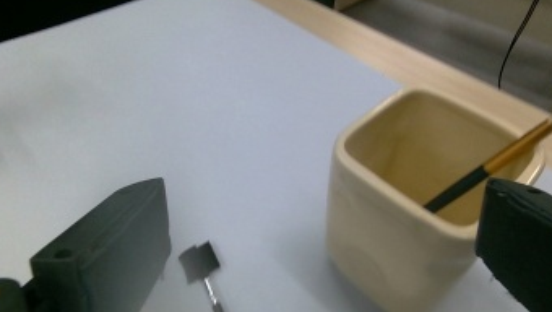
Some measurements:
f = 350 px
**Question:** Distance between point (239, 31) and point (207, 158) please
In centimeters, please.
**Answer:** 22.9 cm

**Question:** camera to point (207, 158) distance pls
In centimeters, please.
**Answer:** 32.8 cm

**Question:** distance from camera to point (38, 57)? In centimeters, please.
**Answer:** 46.3 cm

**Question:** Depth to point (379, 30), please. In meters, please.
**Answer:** 1.770 m

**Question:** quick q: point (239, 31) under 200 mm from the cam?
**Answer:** Nope

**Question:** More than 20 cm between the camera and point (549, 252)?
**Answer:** Nope

